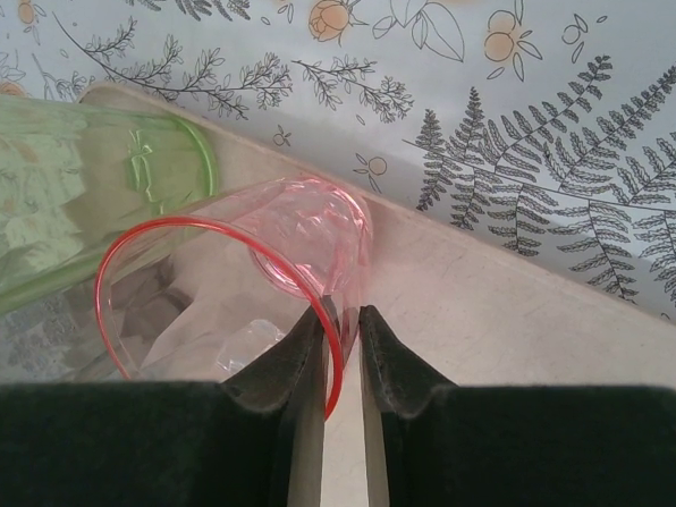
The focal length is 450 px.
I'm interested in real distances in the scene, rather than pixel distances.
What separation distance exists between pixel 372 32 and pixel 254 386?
158mm

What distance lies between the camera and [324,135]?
206mm

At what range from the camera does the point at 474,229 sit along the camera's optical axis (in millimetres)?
189

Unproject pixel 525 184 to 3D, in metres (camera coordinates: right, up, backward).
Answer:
(0.074, 0.027, -0.174)

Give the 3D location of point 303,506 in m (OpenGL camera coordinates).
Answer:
(-0.006, -0.044, -0.077)

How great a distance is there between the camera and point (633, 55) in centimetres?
14.8

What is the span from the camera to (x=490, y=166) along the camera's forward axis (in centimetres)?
17.8

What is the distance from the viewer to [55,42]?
26.4 cm

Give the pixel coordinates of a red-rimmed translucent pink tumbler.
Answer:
(268,256)

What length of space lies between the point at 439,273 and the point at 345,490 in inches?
5.95

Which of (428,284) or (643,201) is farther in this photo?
(428,284)

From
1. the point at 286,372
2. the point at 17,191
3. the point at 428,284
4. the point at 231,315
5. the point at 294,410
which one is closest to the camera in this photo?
the point at 294,410

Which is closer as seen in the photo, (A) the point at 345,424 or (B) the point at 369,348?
(B) the point at 369,348

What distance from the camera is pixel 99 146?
0.561ft

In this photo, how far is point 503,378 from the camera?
198 mm

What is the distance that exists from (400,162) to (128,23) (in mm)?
167

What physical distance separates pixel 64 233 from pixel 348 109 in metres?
0.12

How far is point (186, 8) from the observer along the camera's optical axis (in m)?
0.22

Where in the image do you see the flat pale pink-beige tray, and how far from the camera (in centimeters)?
(493, 324), 19.3 centimeters
